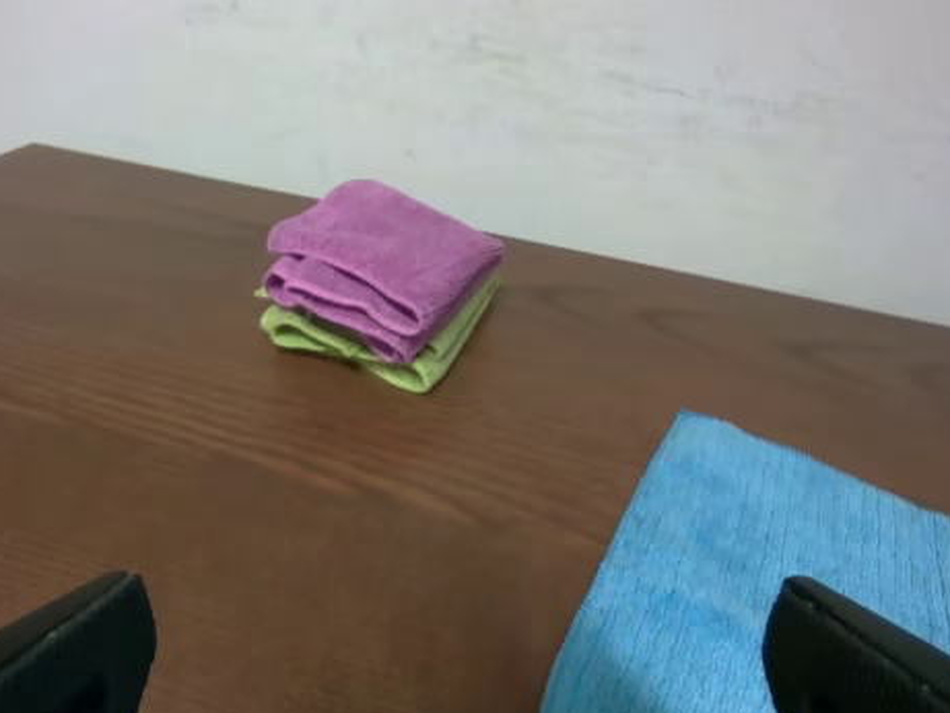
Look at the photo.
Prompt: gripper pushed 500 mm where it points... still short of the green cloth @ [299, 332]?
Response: No.

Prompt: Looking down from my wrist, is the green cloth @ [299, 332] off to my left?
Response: Yes.

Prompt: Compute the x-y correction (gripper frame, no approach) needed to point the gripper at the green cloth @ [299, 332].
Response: Left: 96 mm and down: 89 mm.

